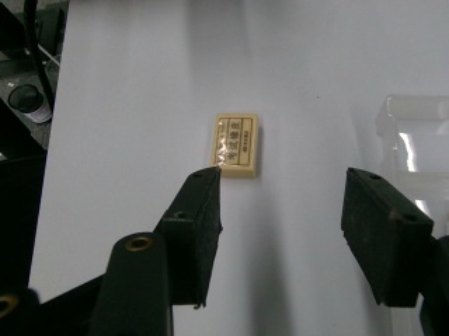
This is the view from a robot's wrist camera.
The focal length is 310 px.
Depth to the eraser at column 236, row 144, please.
A: 2 cm B: 16 cm C: 7 cm D: 4 cm
B: 16 cm
Please report the distance between the lens and point column 199, row 199.
A: 12 cm B: 8 cm
B: 8 cm
Give me the direct distance from point column 110, row 52 to the table at column 129, row 84.
A: 2 cm B: 3 cm
B: 3 cm
the depth at the table at column 129, row 84?
A: 39 cm B: 20 cm
B: 20 cm
